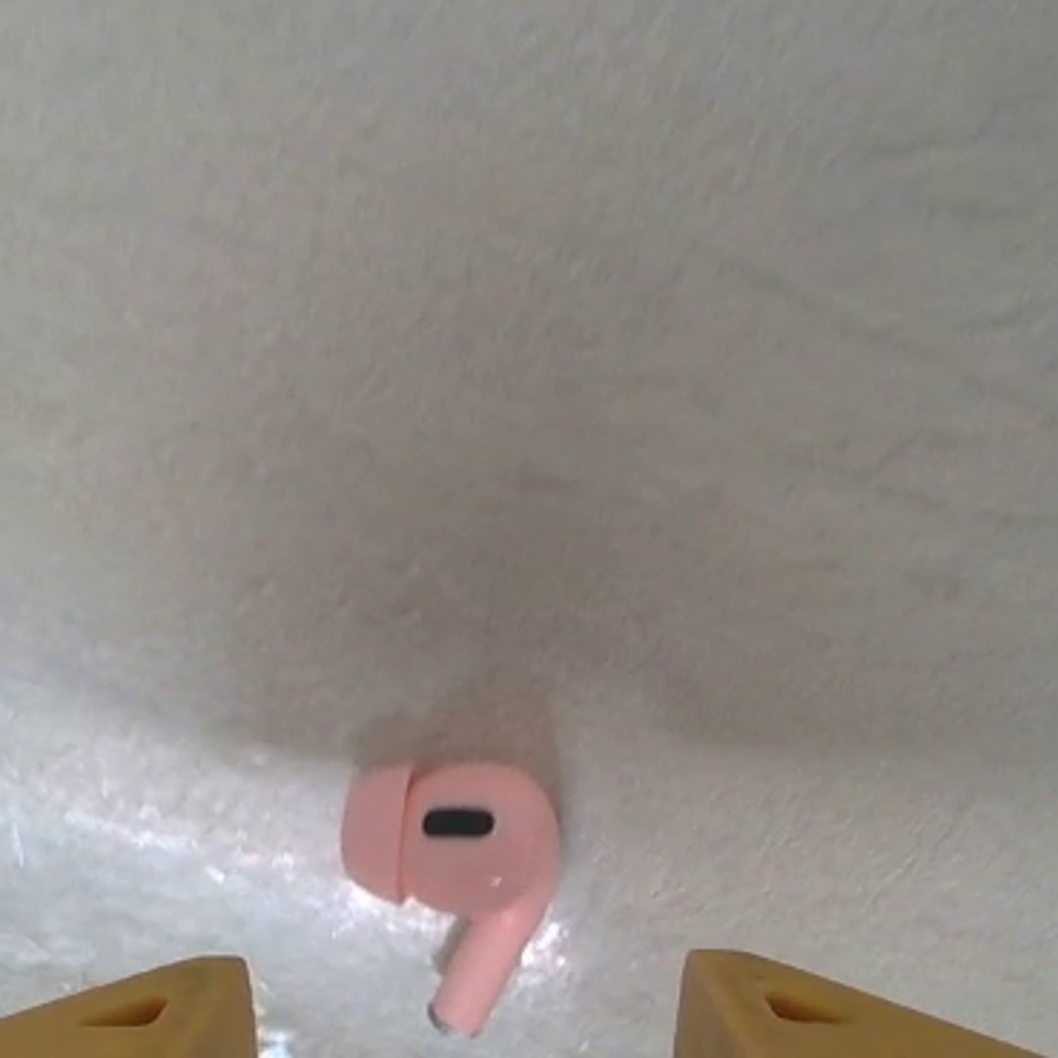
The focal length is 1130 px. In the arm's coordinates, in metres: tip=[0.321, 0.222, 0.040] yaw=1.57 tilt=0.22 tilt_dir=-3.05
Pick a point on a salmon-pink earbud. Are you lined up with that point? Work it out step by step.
Salmon-pink earbud: pixel (457, 852)
Spot straight below the gripper: (473, 902)
Offset right in the image ≈ -0.001 m
Offset up in the image ≈ 0.005 m
Image right, in the arm's axes = (cos(yaw), sin(yaw)) = (cos(1.57), sin(1.57)) = (0.001, 1.000)
Image up, in the arm's axes = (-sin(yaw), cos(yaw)) = (-1.000, 0.001)
Move = offset right × image right + offset up × image up = -0.001 × (0.001, 1.000) + 0.005 × (-1.000, 0.001) = (-0.005, -0.001) m
Goal = tip + move = (0.321, 0.222) + (-0.005, -0.001) = (0.316, 0.221) m
Distance to move = √((-0.005)² + (-0.001)²) = 0.005 m
Lined up (within 0.02 m)? 0.005 < 0.02, so yes
